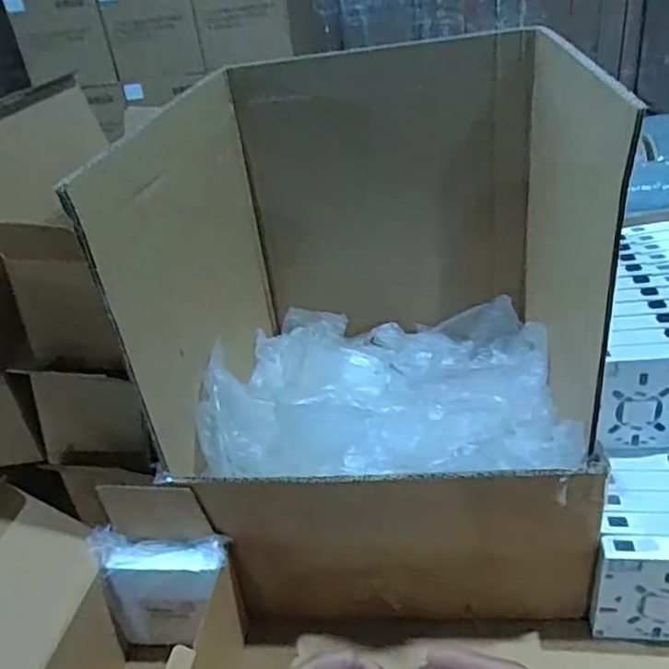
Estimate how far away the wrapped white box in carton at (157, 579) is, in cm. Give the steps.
Edge pixels: (88, 540), (226, 540)
True size ≈ 10.3 cm
Size in pixels = 226 − 88 = 138 px
Focal length ≈ 630 px
Distance = focal length × true size ÷ size in pixels = 630 × 10.3 ÷ 138 = 47.0 cm
